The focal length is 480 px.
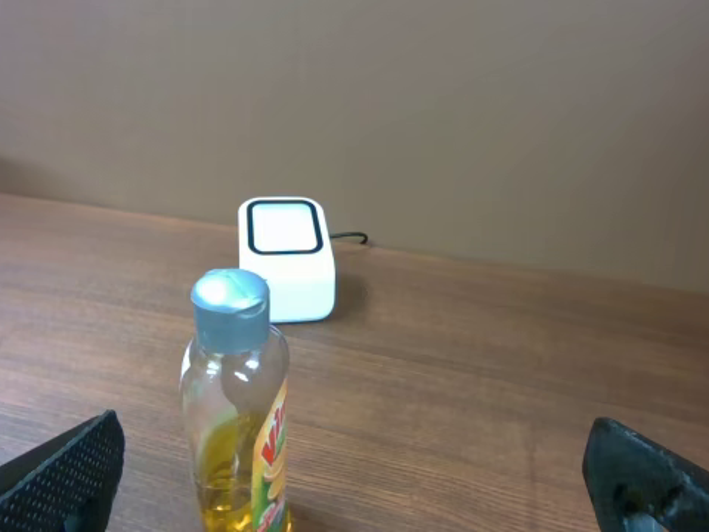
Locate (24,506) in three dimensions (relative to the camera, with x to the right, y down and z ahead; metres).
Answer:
(-0.047, 0.034, 0.068)

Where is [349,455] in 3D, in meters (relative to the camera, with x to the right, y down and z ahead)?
(-0.003, 0.128, 0.324)

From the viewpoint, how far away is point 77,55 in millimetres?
625

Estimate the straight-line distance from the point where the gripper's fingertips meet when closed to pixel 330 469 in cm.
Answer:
23.9

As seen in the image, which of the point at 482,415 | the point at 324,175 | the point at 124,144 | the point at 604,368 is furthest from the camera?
the point at 124,144

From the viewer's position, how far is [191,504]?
0.929ft

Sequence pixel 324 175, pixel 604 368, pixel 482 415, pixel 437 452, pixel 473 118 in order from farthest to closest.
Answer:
pixel 324 175
pixel 473 118
pixel 604 368
pixel 482 415
pixel 437 452

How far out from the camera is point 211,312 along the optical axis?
0.186m

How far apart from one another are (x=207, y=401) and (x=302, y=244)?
283mm

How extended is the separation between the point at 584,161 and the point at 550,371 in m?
0.262

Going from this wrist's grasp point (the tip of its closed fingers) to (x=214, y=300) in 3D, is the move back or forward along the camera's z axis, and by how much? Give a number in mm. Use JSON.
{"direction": "forward", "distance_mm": 92}

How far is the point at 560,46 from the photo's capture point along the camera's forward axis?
1.644 feet

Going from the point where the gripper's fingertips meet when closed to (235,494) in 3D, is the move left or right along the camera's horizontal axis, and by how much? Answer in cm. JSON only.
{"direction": "left", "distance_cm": 5.4}

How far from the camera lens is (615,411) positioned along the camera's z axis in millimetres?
378

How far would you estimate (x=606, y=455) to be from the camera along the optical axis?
0.087 metres

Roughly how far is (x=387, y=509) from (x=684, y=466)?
0.248m

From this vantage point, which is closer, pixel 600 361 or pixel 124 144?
pixel 600 361

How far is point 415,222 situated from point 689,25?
34.7 cm

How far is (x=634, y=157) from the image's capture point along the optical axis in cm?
53.2

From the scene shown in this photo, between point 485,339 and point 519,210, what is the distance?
20.2 cm

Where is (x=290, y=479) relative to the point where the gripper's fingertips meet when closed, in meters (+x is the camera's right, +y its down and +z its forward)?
(-0.041, 0.101, 0.210)

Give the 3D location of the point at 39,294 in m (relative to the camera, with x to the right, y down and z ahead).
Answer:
(-0.320, 0.029, 0.482)

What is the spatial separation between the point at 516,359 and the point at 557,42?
335 millimetres

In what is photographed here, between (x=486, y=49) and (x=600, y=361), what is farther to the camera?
(x=486, y=49)

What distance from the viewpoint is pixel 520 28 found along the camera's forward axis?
1.649ft

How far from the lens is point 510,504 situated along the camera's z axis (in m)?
0.297

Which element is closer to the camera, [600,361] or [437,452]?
[437,452]
